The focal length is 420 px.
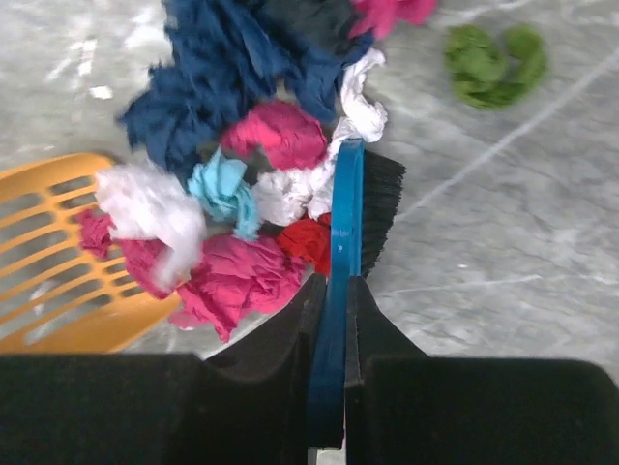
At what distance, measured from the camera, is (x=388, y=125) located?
196 millimetres

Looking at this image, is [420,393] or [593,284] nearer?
[420,393]

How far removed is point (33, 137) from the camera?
0.704 ft

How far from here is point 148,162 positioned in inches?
8.17

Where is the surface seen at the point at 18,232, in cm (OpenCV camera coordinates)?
(-15.2, 0.0, 23.7)

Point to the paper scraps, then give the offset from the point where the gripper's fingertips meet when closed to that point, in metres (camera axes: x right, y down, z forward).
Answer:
[225,194], offset (-0.048, -0.036, 0.050)

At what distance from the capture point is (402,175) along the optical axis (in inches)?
8.12

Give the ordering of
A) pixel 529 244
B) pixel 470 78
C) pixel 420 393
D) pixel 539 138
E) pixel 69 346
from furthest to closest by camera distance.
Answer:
pixel 69 346 > pixel 529 244 > pixel 539 138 > pixel 470 78 > pixel 420 393

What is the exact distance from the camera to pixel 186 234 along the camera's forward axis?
204 millimetres

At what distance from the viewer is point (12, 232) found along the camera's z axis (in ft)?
0.78

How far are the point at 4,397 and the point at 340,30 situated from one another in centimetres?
15.7

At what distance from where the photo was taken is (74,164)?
0.686ft

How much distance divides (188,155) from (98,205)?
0.06 m

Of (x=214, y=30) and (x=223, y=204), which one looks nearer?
(x=214, y=30)

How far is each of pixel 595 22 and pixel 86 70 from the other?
0.732 feet

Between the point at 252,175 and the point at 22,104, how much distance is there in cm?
10.9

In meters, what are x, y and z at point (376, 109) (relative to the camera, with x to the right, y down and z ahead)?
(0.030, -0.055, 0.186)

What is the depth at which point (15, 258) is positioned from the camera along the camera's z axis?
24.4 cm
